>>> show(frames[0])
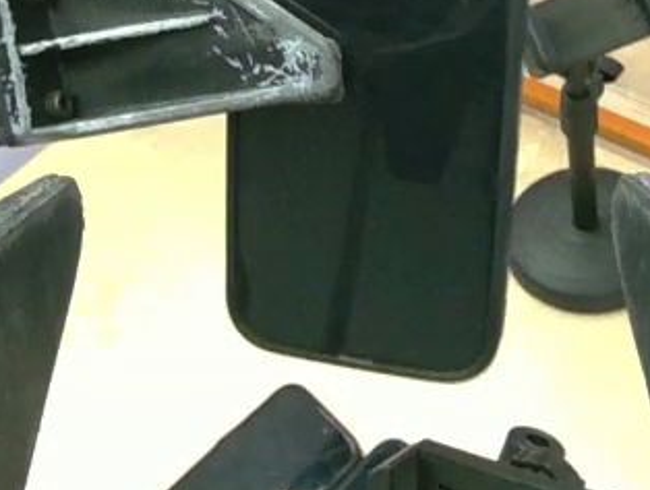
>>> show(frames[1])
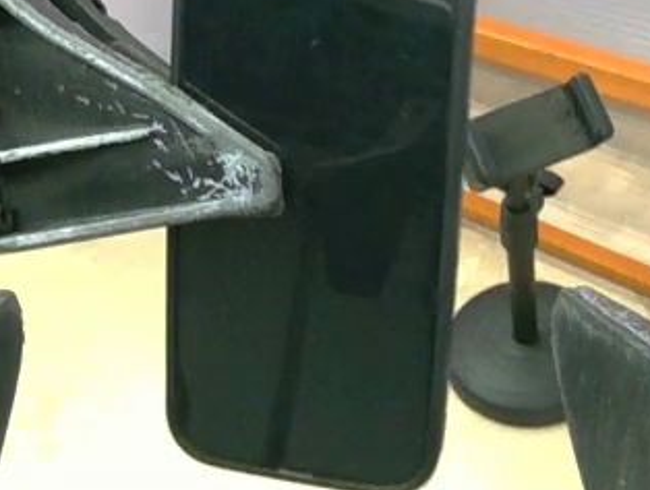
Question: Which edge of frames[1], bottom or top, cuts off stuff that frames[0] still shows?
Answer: bottom

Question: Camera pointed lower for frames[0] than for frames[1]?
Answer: yes

